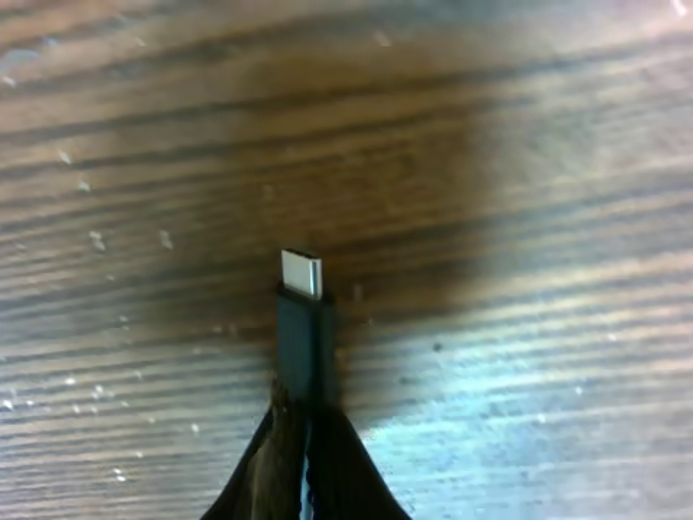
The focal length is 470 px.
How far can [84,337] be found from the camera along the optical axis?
0.297 ft

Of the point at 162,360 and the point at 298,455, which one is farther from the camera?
the point at 162,360

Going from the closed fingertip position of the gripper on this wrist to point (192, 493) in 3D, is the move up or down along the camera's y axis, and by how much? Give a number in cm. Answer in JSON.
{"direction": "down", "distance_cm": 1.9}

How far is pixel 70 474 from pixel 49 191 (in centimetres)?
6.8

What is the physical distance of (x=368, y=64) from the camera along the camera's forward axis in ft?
0.23

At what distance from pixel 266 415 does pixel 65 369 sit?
4.3 centimetres

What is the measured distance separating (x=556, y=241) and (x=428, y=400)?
0.04 m

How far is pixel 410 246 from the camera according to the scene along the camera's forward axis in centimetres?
8.3

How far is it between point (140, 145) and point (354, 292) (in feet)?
0.15

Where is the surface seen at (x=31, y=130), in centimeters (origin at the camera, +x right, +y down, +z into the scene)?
(-5.3, -2.2, 7.6)

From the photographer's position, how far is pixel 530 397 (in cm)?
9.4

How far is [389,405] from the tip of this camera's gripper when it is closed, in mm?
15

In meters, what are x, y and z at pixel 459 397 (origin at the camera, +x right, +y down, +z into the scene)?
(0.022, 0.027, 0.094)

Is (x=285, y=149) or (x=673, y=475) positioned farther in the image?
(x=673, y=475)

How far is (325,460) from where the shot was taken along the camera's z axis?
7.6 cm

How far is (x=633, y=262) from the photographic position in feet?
0.27

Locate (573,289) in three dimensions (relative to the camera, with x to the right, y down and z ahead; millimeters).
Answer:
(40, 5, 85)

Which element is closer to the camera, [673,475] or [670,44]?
[670,44]

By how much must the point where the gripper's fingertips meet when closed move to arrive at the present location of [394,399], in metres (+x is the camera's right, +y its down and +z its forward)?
(0.015, -0.006, 0.000)

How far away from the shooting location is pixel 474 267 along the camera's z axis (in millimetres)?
84

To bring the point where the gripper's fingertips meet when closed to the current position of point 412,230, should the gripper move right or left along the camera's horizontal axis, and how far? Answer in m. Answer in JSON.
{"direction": "right", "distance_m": 0.017}

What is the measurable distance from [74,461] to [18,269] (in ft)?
0.16

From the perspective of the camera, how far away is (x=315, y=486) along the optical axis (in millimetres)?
74

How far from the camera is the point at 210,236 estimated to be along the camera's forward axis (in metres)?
0.08
